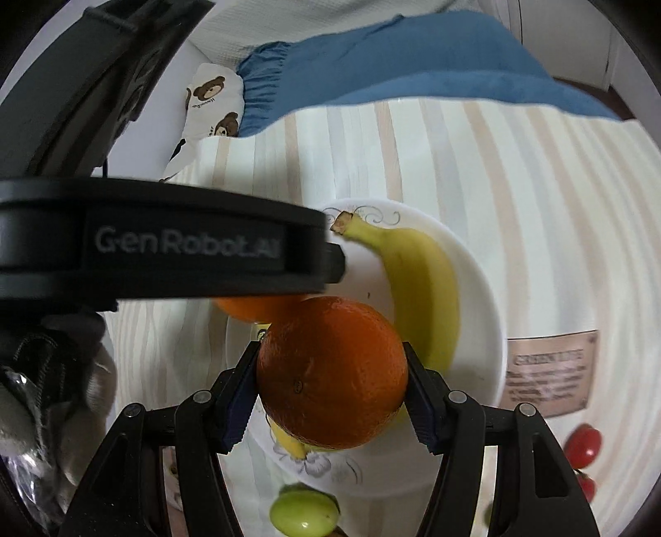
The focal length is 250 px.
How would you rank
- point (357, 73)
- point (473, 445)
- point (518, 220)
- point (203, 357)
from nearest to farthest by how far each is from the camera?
point (473, 445), point (518, 220), point (203, 357), point (357, 73)

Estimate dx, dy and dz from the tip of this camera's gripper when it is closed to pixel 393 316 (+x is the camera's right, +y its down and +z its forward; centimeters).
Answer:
(3.7, -1.5, 2.1)

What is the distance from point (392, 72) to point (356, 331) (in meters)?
0.870

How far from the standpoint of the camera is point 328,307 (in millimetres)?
93

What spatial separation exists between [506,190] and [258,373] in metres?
0.181

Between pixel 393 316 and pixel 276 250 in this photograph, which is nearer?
pixel 276 250

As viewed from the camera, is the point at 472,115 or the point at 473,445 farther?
the point at 472,115

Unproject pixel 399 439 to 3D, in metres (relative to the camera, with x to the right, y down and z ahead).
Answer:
(0.044, 0.101, 0.135)

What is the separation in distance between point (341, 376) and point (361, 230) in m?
0.109

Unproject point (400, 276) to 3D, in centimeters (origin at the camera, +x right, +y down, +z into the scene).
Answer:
(4.2, -0.3, 14.8)

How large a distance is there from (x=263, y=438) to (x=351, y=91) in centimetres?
87.9

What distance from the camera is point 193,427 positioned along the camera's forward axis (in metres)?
0.055

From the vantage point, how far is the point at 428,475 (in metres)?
0.120

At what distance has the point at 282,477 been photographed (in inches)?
6.98

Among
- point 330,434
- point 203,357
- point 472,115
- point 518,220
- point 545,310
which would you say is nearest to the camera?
point 330,434

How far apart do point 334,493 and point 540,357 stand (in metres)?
0.173

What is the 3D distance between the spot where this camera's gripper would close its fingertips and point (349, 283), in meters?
0.052

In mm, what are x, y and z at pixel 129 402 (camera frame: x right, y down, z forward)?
(-286, 174, 248)

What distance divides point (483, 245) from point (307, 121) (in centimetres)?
17.1

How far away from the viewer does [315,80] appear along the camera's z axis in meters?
0.729

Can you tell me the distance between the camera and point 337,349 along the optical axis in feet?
0.269

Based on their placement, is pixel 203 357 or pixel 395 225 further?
pixel 203 357

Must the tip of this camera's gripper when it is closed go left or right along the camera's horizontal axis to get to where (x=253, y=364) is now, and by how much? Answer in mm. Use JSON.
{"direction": "left", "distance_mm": 31}

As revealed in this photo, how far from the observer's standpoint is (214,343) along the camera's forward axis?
21.4 centimetres

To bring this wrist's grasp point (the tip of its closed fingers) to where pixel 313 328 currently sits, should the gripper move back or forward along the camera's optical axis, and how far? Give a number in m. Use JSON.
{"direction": "back", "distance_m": 0.043}

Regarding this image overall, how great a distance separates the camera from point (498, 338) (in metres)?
0.118

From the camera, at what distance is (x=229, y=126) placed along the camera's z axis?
820 mm
